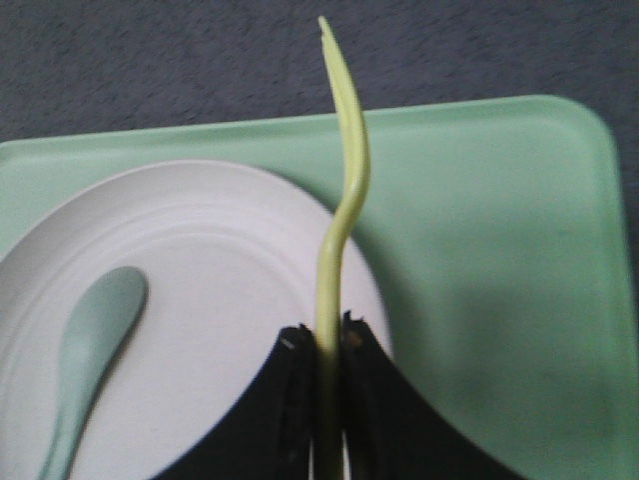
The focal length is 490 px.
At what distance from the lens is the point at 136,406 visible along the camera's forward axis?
24.3 centimetres

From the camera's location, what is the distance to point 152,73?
0.328m

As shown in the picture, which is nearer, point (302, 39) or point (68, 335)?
point (68, 335)

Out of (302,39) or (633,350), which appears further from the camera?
(302,39)

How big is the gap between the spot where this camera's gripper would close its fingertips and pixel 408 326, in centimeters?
12.1

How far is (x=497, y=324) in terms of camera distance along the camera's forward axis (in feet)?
0.728

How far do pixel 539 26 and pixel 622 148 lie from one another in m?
0.085

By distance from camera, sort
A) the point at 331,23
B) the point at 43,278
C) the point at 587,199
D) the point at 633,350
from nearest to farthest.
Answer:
1. the point at 633,350
2. the point at 587,199
3. the point at 43,278
4. the point at 331,23

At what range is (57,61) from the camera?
353 mm

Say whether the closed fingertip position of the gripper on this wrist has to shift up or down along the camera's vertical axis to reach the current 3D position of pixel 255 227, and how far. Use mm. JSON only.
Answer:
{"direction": "up", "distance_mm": 32}

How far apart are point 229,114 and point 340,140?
0.249ft

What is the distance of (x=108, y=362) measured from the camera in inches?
9.99

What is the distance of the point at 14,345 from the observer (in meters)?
0.267

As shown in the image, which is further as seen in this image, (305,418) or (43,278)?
(43,278)

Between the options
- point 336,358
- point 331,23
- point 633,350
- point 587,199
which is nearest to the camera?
point 336,358

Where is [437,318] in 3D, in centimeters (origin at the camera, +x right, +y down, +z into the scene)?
(5.6, 4.2, 22.8)

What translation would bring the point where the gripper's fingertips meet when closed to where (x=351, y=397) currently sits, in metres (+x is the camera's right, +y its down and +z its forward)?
(0.003, -0.004, -0.035)

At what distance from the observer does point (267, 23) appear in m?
0.323

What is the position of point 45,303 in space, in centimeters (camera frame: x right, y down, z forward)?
(-14.8, 4.1, 27.1)

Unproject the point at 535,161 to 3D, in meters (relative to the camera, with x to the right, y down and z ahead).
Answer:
(0.109, -0.033, 0.245)

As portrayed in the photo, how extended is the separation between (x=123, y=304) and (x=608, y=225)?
235 mm

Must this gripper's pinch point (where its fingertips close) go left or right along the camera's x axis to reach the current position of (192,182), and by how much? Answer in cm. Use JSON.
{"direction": "left", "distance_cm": 6.9}

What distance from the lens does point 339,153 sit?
270mm

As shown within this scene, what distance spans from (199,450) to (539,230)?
20.6 centimetres

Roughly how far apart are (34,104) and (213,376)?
0.774 feet

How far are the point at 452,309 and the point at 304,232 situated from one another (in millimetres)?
79

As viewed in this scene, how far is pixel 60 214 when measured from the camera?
10.39 inches
